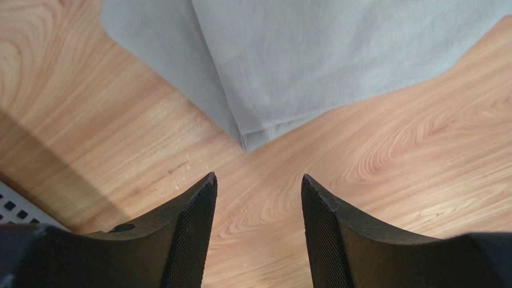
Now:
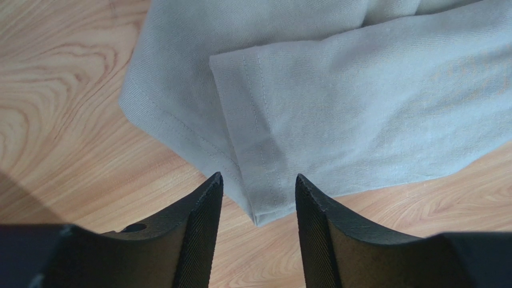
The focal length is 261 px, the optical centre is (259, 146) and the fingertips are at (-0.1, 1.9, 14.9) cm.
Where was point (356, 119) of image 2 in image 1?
[328, 14]
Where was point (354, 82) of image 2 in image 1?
out of view
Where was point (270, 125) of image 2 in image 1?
[244, 30]
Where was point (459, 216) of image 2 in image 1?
[455, 138]
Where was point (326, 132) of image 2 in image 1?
[300, 33]
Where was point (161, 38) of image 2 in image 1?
out of view
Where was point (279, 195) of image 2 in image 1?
[265, 115]
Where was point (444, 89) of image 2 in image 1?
out of view
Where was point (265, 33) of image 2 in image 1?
out of view
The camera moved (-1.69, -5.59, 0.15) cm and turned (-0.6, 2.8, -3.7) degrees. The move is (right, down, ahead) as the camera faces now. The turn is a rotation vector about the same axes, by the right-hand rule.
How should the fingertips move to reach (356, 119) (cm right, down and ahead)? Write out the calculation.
Same point in image 1: (328, 14)
Lens distortion: small
Corrected for the turn = (328, 14) rotated by (0.6, -2.8, 3.7) degrees = (323, 17)
Parallax in y = 17 − 119 = -102 px
Pixels from centre = 17 − 146 = -129 px
Depth = (focal length × move down − pixels from centre × move ahead) / parallax = (261 × (-5.59) − (-129) × 0.15) / (-102) = (-1458.99 − (-19.35)) / (-102) = -1439.64 / (-102) = 14.1 cm
Right of the camera = (x − centre x) × depth / focal length = (356 − 259) × 14.1 / 261 = 5.2 cm
Down from the camera = (y − centre y) × depth / focal length = (119 − 146) × 14.1 / 261 = -1.5 cm
From the fingertips = (right, down, depth) − fingertips = (5.2, -1.5, 14.1) − (-0.1, 1.9, 14.9) = (5.3, -3.4, -0.8) cm
Would the fingertips close on that exact spot? no
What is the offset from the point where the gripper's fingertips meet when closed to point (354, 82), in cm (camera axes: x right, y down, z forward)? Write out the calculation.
Same point in image 1: out of view, so can't triangulate
Depth by eye ≈ 14.1 cm
Right of the camera = (x − centre x) × depth / focal length = (354 − 259) × 14.1 / 261 = 5.1 cm
Down from the camera = (y − centre y) × depth / focal length = (82 − 146) × 14.1 / 261 = -3.5 cm
From the fingertips = (right, down, depth) − fingertips = (5.1, -3.5, 14.1) − (-0.1, 1.9, 14.9) = (5.2, -5.4, -0.8) cm
Would the fingertips close on that exact spot? no
